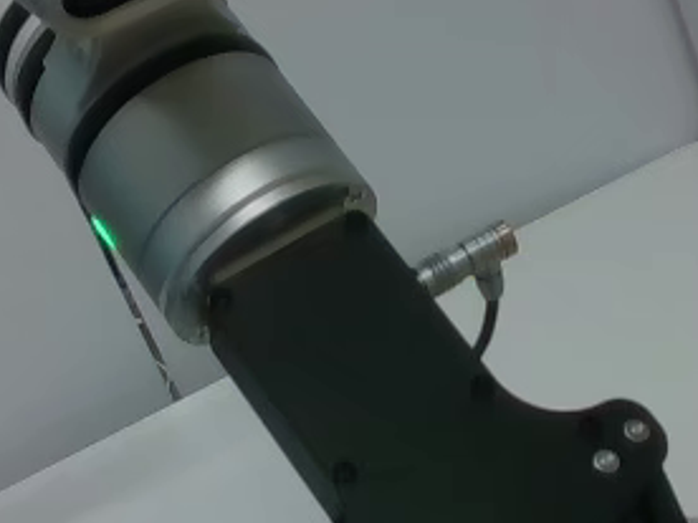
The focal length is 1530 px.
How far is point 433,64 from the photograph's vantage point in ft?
2.834

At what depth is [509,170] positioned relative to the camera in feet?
2.900

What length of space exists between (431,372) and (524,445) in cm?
2.4

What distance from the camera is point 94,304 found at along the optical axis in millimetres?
836

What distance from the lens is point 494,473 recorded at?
29.3 centimetres

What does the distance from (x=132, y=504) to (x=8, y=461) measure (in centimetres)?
14.7

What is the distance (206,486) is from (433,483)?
0.415 m

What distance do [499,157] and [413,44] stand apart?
0.083m

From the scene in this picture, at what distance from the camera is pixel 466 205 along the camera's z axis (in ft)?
2.896

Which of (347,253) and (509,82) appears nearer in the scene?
(347,253)

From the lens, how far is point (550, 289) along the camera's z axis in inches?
30.00

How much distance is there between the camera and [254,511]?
2.122 ft

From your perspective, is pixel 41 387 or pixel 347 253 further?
pixel 41 387

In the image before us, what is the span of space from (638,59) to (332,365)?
2.041 feet

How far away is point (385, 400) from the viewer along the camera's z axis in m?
0.302

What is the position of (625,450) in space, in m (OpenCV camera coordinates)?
(0.054, 0.037, 0.295)

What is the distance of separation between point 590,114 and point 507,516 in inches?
24.54

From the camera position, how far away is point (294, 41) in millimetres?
845

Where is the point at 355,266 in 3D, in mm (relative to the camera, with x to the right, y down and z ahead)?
(1, 1, 314)

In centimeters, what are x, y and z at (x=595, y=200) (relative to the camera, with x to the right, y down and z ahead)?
(14.1, -3.5, 87.0)
